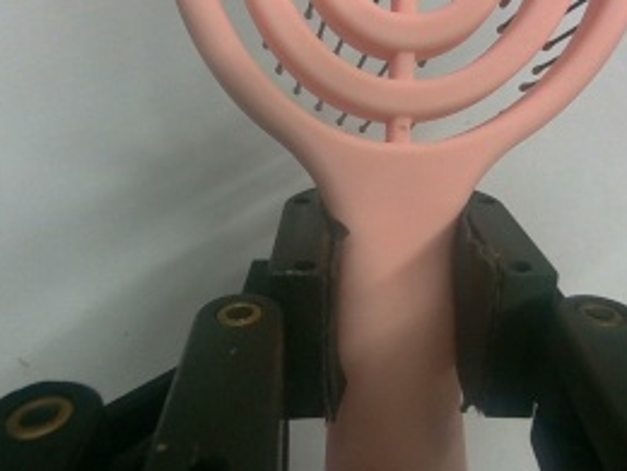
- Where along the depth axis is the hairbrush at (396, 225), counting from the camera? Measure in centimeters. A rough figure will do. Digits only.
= 8
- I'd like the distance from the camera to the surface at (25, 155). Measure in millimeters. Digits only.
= 153
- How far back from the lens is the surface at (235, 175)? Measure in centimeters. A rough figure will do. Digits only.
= 16
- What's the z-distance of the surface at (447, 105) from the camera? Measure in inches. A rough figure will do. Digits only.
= 3
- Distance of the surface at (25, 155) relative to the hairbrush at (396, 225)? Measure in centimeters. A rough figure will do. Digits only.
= 12
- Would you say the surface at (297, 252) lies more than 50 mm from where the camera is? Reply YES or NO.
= YES
